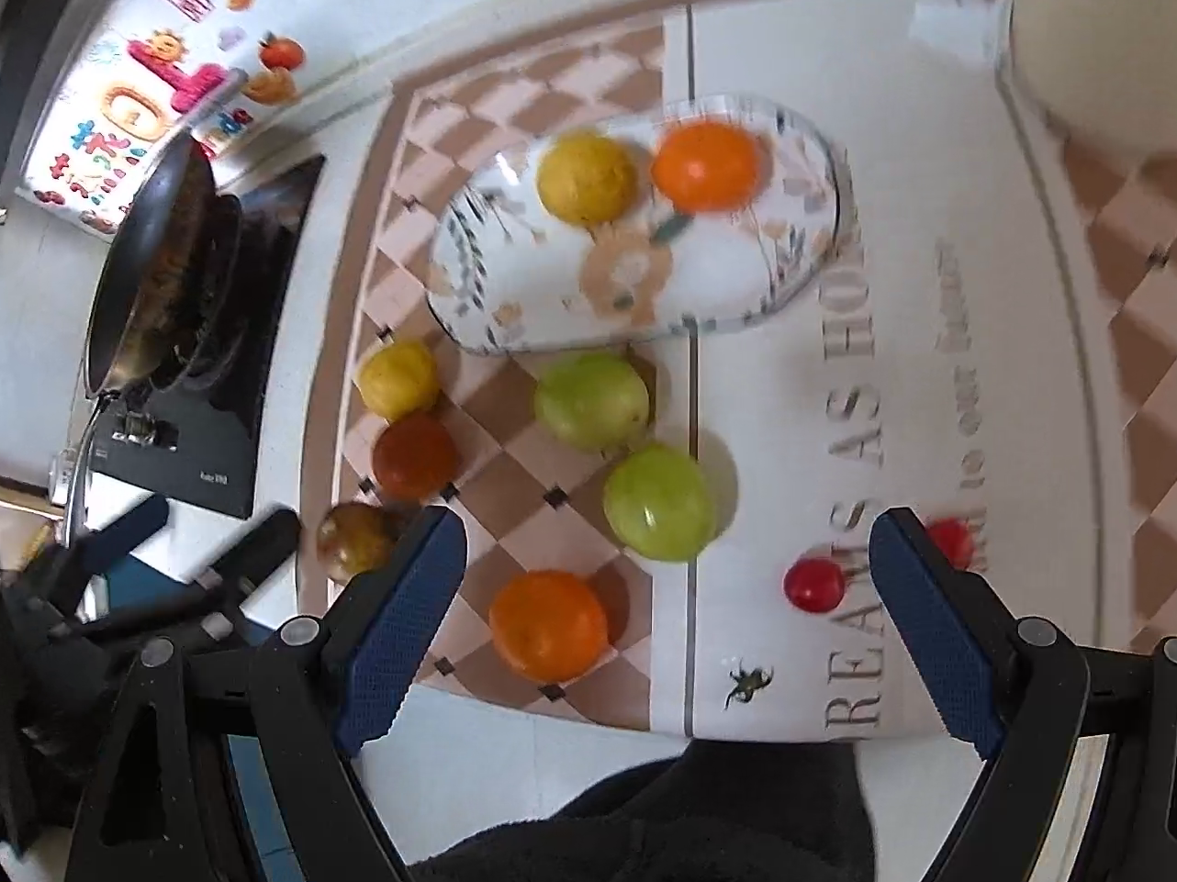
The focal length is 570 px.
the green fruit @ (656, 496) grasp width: 5.8 cm
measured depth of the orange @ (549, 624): 26.1 cm
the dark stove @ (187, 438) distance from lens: 48.8 cm
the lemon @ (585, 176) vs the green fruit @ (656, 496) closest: the green fruit
